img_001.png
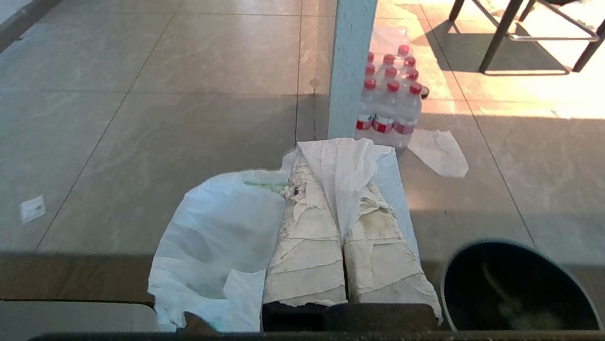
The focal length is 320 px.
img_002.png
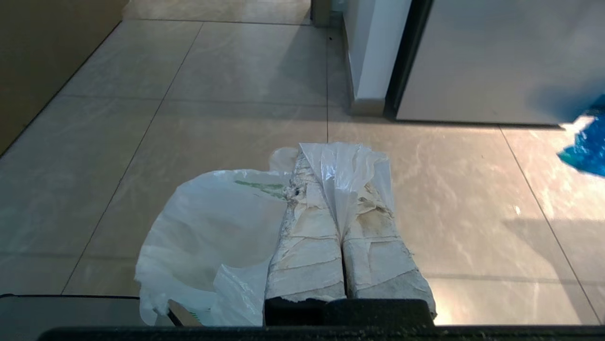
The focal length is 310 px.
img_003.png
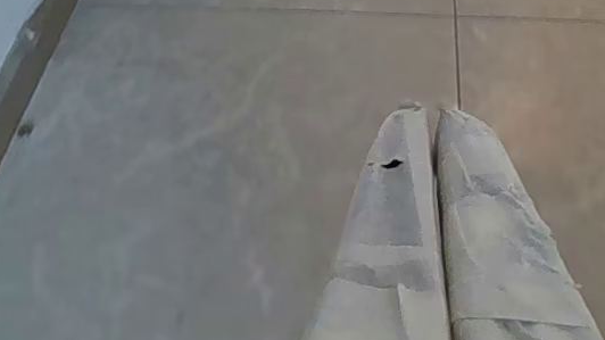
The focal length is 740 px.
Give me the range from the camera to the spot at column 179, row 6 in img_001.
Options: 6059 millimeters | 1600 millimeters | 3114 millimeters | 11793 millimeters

1600 millimeters

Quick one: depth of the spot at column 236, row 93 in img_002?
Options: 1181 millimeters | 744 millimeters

1181 millimeters

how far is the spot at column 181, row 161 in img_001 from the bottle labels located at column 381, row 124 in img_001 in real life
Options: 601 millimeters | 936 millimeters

601 millimeters

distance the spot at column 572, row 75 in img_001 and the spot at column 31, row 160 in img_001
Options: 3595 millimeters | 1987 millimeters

1987 millimeters

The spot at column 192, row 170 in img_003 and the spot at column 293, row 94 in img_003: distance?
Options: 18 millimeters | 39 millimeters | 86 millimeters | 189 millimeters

189 millimeters

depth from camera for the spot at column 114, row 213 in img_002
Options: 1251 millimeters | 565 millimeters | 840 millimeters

840 millimeters

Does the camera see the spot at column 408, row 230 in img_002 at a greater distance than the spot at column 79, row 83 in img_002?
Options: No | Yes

No

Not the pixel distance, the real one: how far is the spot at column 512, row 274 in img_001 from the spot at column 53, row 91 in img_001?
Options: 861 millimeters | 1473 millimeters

1473 millimeters

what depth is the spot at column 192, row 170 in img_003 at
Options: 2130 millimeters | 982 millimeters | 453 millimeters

982 millimeters

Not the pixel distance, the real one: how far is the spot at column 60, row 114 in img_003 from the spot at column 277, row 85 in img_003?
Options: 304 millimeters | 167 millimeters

304 millimeters

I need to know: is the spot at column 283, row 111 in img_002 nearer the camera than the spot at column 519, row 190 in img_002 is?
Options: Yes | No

No

